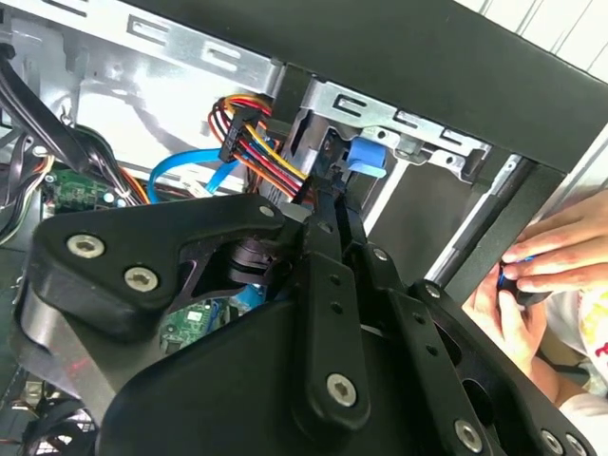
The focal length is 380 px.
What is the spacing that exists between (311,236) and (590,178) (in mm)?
414

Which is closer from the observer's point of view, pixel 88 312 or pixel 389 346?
pixel 88 312

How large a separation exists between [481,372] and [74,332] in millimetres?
92

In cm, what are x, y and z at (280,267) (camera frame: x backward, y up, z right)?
(-11.5, -1.2, -0.6)

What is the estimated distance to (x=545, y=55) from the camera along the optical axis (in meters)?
0.132

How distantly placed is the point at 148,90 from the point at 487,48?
235 mm

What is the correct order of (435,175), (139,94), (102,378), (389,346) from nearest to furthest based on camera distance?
(102,378)
(389,346)
(435,175)
(139,94)

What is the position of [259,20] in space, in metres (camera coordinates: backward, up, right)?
(-0.114, 0.063, -0.013)

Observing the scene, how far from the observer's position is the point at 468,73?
132mm

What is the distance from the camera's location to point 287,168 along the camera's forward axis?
0.525 feet

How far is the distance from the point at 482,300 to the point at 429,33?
1.205 ft

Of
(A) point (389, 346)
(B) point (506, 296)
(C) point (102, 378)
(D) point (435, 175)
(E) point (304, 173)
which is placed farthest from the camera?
(B) point (506, 296)

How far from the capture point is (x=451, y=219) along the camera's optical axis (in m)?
0.193

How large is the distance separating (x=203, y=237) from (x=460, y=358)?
7.5cm

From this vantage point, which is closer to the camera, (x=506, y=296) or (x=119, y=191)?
(x=119, y=191)

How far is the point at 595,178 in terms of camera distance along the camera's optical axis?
0.395 m

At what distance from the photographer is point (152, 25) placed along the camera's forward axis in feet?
0.364

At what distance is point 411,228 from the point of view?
9.59 inches

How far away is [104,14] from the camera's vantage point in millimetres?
108

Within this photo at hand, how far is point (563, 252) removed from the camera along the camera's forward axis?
36.4 centimetres

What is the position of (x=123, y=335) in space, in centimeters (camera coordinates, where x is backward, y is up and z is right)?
(-6.7, -2.0, -3.2)

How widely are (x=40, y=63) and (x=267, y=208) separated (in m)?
0.181

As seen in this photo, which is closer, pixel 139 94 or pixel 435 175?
pixel 435 175
